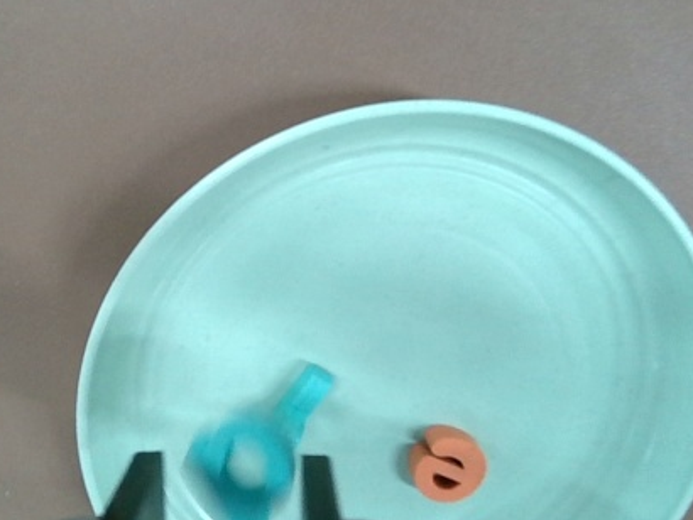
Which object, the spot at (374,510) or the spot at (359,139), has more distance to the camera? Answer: I'd go with the spot at (374,510).
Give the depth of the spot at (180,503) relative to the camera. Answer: Depth: 21.6 cm.
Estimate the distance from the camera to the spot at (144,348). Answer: Maybe 19.6 cm.
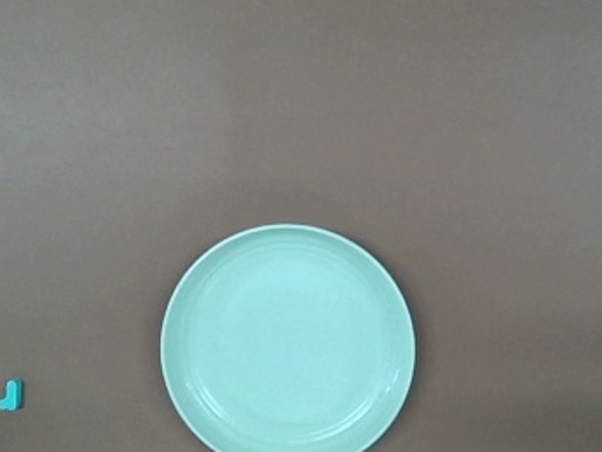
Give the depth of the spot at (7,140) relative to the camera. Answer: Depth: 55.9 cm.
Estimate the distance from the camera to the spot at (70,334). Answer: Maybe 56.5 cm.
